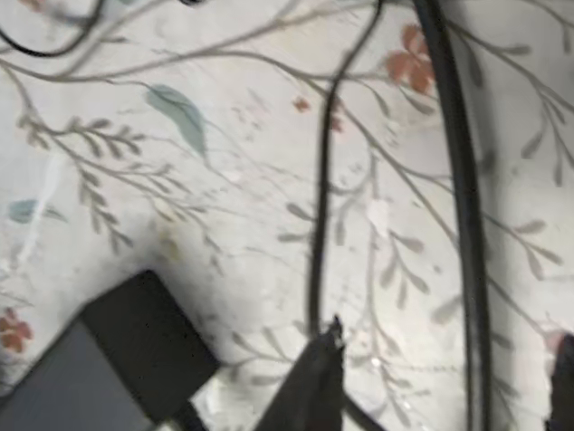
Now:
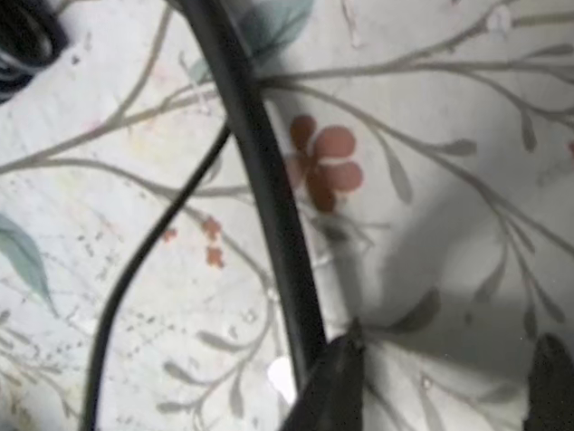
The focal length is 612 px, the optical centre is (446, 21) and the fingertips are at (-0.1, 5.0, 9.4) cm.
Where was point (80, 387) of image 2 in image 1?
[219, 223]
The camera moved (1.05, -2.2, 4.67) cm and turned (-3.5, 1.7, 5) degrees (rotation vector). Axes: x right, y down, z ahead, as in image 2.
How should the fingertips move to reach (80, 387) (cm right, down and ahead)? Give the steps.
In image 1: (219, 223)
Lens distortion: small
With the camera's turn undone = (219, 223) rotated by (3.5, -1.7, -5) degrees = (219, 204)
Shift in y = 204 − 387 = -183 px
Pixels from centre = 204 − 21 = 183 px
Depth = (focal length × move down − pixels from centre × move ahead) / shift = (612 × (-2.2) − 183 × 4.67) / (-183) = (-1346.4 − 854.61) / (-183) = -2201.01 / (-183) = 12.0 cm
Right of the camera ≈ -7.2 cm
Down from the camera ≈ 6.8 cm
From the fingertips = (right, down, depth) − fingertips = (-7.2, 6.8, 12.0) − (-0.1, 5.0, 9.4) = (-7.1, 1.8, 2.6) cm
Between the fingers? no
